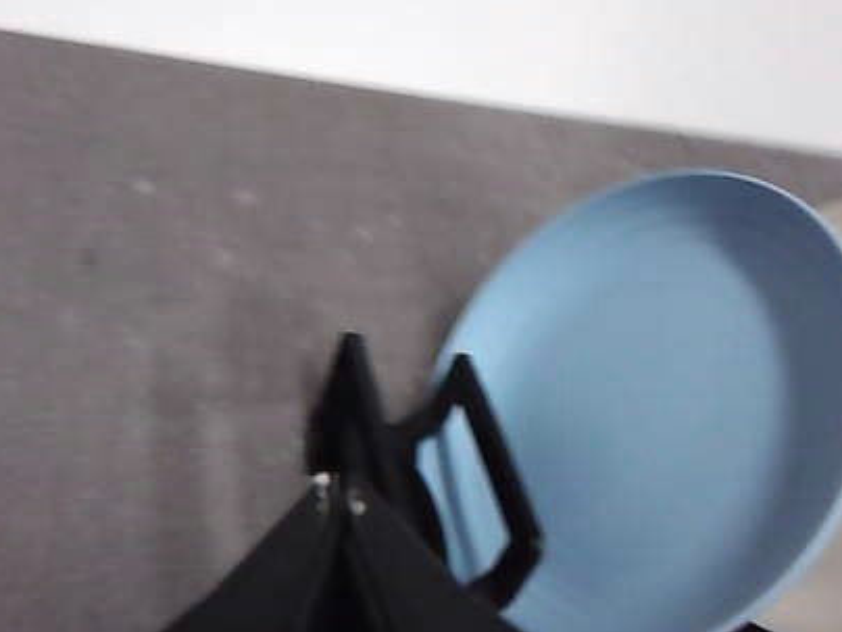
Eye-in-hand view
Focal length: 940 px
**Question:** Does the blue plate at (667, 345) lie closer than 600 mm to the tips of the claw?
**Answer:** yes

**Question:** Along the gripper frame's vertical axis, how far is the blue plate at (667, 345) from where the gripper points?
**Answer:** 77 mm down

